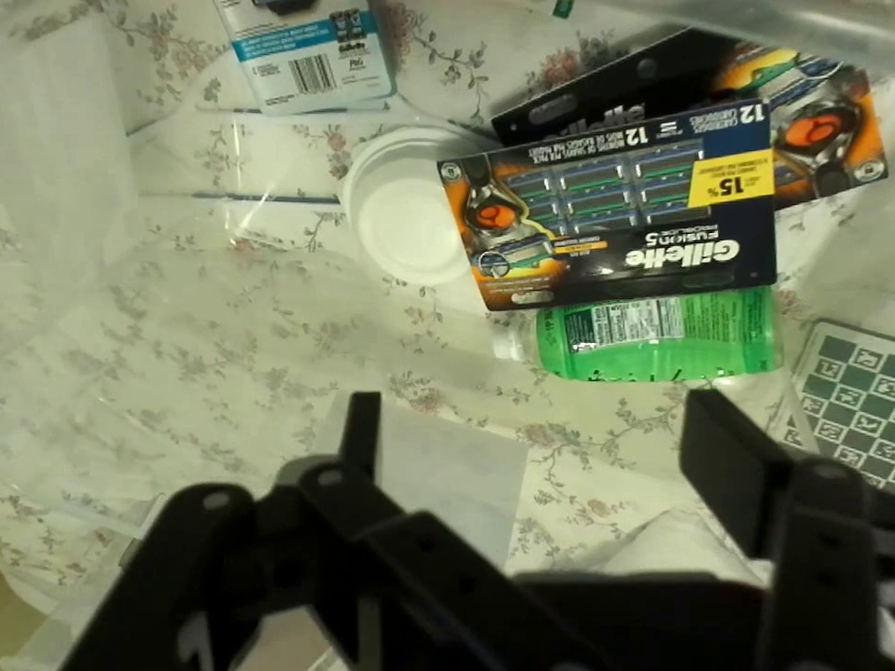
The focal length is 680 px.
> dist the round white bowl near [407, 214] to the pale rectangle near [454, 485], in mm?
approximately 210 millimetres
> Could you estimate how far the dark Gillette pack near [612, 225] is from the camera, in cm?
approximately 44.4 centimetres
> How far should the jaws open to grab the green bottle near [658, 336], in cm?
approximately 5.9 centimetres
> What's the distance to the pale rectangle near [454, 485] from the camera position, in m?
approximately 0.530 metres
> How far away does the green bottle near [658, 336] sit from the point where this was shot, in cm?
approximately 47.9 centimetres
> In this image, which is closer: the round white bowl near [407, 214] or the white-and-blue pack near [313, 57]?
the white-and-blue pack
